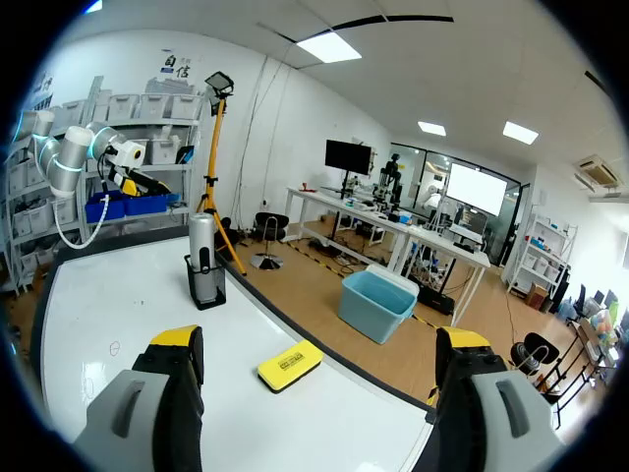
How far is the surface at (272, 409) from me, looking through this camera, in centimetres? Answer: Roughly 21.9 centimetres
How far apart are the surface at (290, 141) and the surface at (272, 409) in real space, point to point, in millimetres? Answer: Roughly 3299 millimetres
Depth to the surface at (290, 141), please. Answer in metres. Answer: Roughly 2.956 metres
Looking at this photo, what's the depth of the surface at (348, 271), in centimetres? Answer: Roughly 238.2 centimetres
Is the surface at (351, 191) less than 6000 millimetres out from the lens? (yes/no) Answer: Yes
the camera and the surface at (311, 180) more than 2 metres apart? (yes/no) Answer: Yes
